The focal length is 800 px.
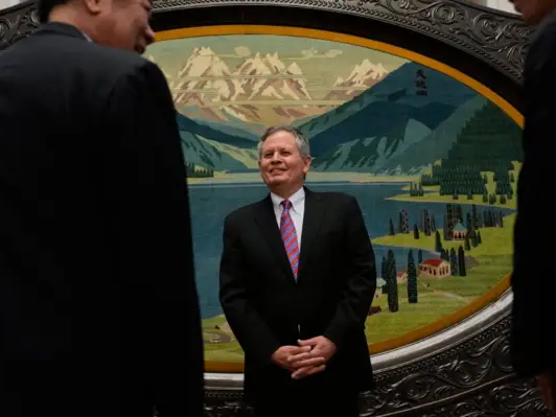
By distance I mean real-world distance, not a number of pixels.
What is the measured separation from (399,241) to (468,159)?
0.50 m

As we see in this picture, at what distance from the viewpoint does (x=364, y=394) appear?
346 centimetres

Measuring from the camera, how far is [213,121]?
3.74m

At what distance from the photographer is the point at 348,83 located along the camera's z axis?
12.2 feet

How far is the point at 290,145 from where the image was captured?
9.64 ft

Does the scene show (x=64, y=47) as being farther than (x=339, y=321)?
No

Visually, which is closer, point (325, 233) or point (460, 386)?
point (325, 233)

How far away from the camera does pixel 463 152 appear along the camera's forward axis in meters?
3.71

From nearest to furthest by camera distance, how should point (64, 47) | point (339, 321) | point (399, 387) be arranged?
point (64, 47)
point (339, 321)
point (399, 387)

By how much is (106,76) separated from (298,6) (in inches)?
99.5

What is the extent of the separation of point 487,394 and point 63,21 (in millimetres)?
2687

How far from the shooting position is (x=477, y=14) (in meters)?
3.66

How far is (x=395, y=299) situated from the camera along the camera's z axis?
143 inches

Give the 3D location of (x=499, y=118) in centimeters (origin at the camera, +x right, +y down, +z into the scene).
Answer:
(102, -41, 367)

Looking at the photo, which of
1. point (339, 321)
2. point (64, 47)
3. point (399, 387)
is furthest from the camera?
point (399, 387)

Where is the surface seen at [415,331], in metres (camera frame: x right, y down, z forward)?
(0.62, 0.55, 3.58)

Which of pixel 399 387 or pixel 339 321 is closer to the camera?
pixel 339 321

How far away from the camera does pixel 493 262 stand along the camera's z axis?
364cm

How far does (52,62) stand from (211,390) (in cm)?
242

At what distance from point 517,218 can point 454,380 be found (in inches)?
86.9

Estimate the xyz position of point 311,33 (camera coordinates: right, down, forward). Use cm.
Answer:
(16, -81, 370)

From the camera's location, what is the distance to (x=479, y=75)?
3.68 metres

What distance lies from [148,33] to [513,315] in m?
0.83
